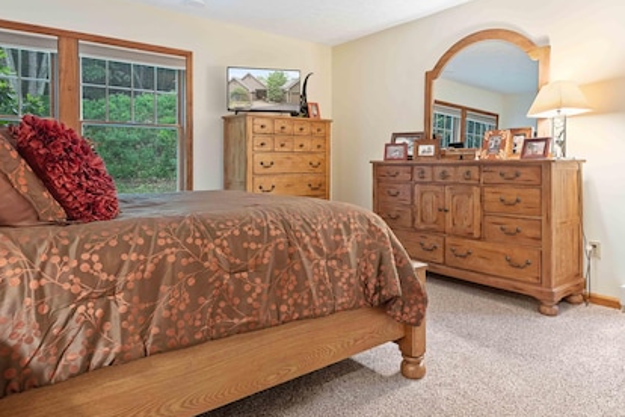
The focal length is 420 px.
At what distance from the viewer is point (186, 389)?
139 cm

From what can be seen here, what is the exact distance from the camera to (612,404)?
1710mm

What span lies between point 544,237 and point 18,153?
2.78 meters

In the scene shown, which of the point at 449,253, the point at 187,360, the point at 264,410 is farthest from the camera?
the point at 449,253

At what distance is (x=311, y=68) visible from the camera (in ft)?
16.3

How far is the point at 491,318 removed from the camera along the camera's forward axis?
2.67 meters

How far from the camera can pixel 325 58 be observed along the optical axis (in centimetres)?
507

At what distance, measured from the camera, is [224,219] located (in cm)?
148

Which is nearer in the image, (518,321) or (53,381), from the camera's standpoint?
(53,381)

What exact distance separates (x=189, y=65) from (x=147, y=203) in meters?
2.56

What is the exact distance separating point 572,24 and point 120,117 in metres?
3.84

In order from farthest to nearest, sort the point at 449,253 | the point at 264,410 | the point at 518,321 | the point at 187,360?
the point at 449,253, the point at 518,321, the point at 264,410, the point at 187,360

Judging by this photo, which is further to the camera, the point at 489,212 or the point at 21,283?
the point at 489,212

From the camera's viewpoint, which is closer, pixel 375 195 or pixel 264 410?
pixel 264 410

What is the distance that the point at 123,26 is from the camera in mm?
3726

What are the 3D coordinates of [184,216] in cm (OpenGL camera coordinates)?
(-42, -2, -143)

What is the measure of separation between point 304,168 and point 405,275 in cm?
275

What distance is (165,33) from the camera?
3.96m

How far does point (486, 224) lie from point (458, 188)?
335 mm

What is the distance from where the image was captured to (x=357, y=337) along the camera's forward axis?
180 centimetres

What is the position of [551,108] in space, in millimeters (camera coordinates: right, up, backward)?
(1644, 694, -2799)

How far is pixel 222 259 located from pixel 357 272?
59cm

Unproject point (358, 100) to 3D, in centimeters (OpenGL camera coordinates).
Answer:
(54, 126, -477)
